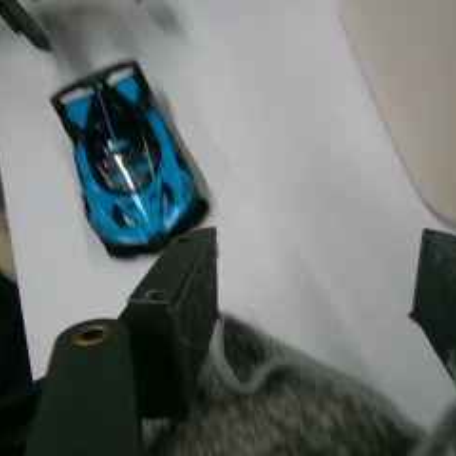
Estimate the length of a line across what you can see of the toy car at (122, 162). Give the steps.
Physical size ≈ 6.5 cm
Opposite edges: (80, 181), (176, 139)
Apparent size = √((176 - 80)² + (181 - 139)²) = 105 px
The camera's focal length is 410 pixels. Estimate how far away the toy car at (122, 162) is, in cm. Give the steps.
Distance = focal length × physical size / apparent size = 410 × 6.5 / 105 = 25.4 cm
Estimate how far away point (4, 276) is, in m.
0.370
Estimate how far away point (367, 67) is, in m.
0.302
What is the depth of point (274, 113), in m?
0.296
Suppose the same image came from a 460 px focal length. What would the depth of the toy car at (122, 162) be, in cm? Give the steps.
Distance = focal length × physical size / apparent size = 460 × 6.5 / 105 = 28.5 cm
